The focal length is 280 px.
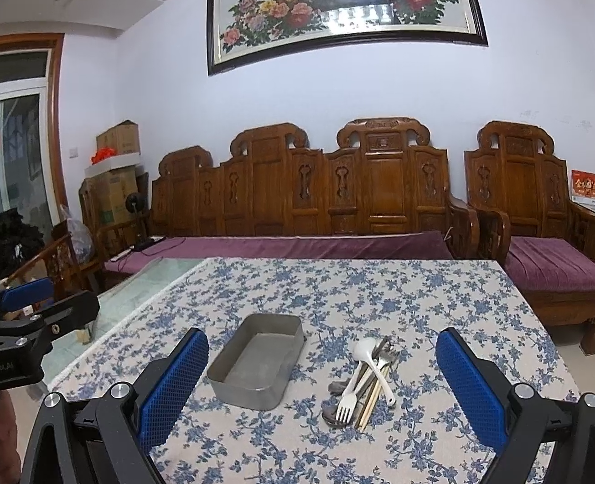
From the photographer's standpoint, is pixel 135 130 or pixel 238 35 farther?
pixel 135 130

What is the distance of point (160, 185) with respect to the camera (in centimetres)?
200.9

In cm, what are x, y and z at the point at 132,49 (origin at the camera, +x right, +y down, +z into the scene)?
(-156.5, -177.2, 179.4)

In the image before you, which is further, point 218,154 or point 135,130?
point 135,130

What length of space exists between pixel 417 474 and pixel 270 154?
168.2 centimetres

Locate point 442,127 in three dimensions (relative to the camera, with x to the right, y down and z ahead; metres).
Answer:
(0.785, -0.648, 1.311)

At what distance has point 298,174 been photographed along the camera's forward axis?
1.622 meters

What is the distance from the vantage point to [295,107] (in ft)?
5.130

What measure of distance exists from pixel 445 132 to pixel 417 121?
0.170 m

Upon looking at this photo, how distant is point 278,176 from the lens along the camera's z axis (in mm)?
1665

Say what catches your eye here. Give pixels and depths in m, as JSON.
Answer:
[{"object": "empty grey metal tray", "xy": [256, 368], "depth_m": 0.486}, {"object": "white spoon", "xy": [372, 356], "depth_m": 0.452}, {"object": "white fork", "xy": [345, 407], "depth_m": 0.352}, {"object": "blue-flowered tablecloth", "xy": [324, 470], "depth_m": 0.272}]

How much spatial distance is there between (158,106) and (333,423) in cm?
236.8

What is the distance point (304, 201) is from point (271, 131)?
49.0 cm

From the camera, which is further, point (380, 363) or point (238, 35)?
point (238, 35)

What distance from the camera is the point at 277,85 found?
155.4 cm

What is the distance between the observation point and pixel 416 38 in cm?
118.5

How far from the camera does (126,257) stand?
1.586 m

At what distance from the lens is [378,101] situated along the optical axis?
1.394 meters
